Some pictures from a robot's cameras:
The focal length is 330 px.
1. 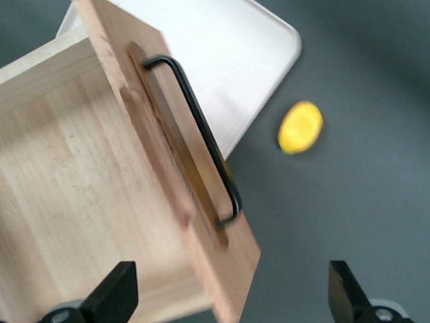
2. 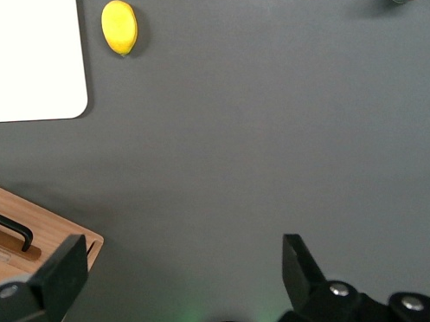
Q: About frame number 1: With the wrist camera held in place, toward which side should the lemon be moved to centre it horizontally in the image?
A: Left.
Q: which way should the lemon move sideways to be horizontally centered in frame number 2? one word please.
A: Right.
